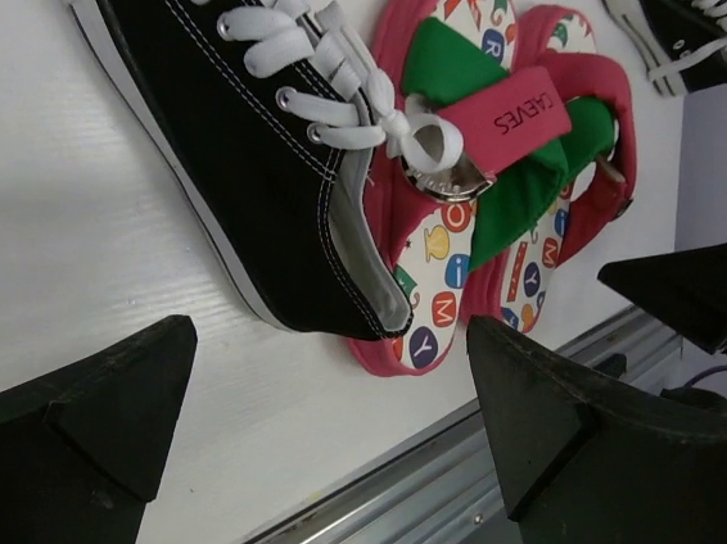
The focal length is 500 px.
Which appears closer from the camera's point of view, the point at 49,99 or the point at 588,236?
the point at 49,99

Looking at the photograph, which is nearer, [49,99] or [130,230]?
[49,99]

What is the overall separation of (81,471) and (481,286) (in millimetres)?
295

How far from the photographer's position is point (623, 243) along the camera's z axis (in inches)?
22.13

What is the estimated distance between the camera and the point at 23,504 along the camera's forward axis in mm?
72

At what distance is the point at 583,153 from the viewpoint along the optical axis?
12.32 inches

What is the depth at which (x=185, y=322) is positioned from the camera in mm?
145

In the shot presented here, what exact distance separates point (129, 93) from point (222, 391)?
5.85 inches

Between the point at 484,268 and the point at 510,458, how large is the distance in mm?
243

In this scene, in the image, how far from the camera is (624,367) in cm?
59.7

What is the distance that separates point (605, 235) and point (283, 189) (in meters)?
0.430

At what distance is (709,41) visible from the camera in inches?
19.24

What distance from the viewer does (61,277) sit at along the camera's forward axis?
20.1 cm

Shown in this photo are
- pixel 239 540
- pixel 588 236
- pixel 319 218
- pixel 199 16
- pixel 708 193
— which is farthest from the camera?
pixel 708 193

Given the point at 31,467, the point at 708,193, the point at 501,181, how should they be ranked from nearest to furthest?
the point at 31,467 → the point at 501,181 → the point at 708,193

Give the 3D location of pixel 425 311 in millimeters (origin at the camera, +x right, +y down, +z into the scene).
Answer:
(37, 23, 301)

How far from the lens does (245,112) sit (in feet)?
0.637

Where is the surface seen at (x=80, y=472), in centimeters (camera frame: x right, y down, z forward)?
(-5.0, 3.6, 8.7)

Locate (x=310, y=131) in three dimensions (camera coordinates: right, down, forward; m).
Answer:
(-0.021, -0.055, 0.196)

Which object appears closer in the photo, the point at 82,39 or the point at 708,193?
the point at 82,39

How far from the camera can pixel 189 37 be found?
182 mm

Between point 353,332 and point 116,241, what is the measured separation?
0.112 meters

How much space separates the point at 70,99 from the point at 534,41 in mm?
302
